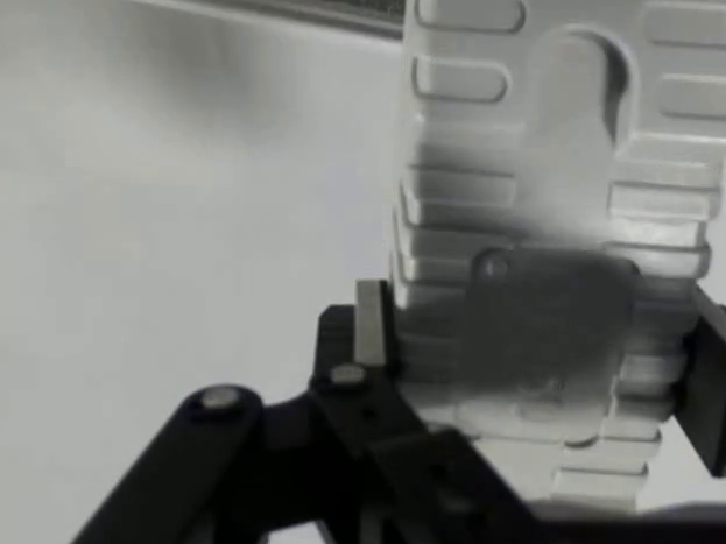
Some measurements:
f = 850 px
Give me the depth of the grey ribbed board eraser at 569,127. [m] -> 0.137 m
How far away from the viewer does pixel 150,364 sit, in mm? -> 499 mm
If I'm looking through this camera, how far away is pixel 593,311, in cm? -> 14.9 cm
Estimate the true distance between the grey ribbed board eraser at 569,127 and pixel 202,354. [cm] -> 39.3 cm
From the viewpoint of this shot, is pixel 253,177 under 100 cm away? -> yes
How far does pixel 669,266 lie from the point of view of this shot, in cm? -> 14.6 cm
